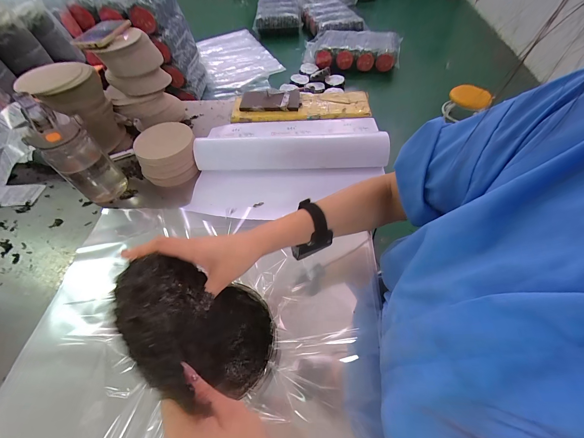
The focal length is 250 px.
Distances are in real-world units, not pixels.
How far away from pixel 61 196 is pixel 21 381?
1.429ft

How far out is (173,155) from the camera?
600 millimetres

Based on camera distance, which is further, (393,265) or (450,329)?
(393,265)

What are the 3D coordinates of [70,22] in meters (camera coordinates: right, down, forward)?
(-1.364, -1.206, 1.543)

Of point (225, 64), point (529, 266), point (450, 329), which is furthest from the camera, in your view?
point (225, 64)

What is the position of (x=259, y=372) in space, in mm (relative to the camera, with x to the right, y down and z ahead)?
(-48, 226, 369)

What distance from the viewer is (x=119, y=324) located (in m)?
0.195

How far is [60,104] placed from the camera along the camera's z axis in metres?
0.582

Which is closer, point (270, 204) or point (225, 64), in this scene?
point (270, 204)

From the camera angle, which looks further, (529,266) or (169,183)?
(169,183)

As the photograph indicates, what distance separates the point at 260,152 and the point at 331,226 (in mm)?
340

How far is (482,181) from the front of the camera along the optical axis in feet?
0.791

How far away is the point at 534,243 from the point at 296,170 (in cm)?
51.6

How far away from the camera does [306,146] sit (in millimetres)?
632

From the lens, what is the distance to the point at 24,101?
47.2 cm

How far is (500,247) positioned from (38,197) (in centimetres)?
94.2

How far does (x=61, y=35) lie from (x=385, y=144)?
1.743m

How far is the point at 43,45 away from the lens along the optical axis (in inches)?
46.56

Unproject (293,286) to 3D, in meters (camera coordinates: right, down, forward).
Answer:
(0.004, 0.147, 0.547)

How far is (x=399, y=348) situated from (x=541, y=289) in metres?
0.136

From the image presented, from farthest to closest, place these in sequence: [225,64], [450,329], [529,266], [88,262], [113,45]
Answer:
[225,64], [113,45], [88,262], [450,329], [529,266]

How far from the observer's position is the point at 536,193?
0.185 metres

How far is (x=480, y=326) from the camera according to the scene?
0.189 m
